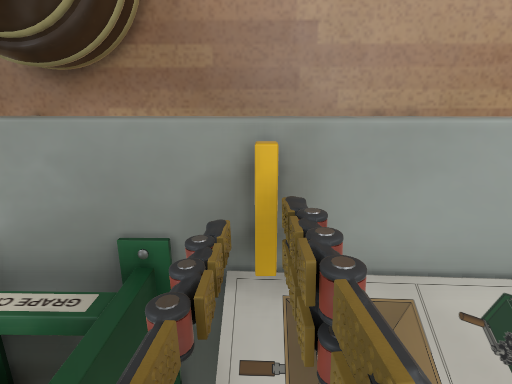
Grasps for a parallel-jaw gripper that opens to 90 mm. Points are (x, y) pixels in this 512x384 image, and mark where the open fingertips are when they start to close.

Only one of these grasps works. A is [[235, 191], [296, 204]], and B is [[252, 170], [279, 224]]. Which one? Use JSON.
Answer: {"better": "A", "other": "too_narrow"}

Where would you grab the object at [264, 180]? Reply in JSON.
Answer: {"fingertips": [[241, 201], [289, 202]]}

